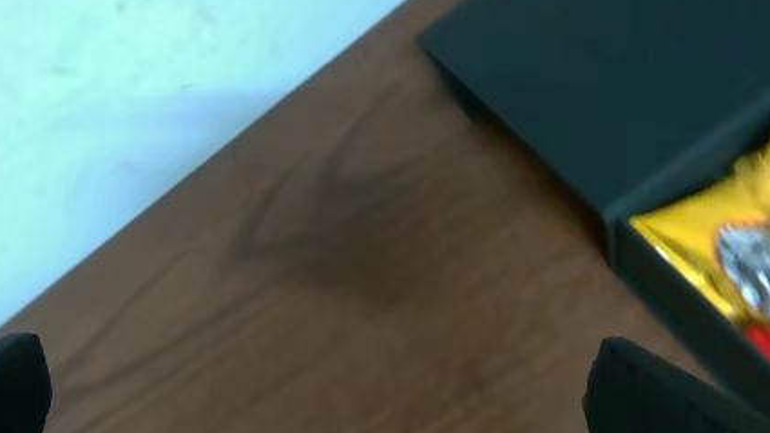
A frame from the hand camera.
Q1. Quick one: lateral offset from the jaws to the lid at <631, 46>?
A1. In the left-right direction, the lid at <631, 46> is displaced from the claw by 17.7 cm to the right.

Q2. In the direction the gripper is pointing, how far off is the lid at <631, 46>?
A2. The gripper's remaining advance to be level with the lid at <631, 46> is 24.7 cm.

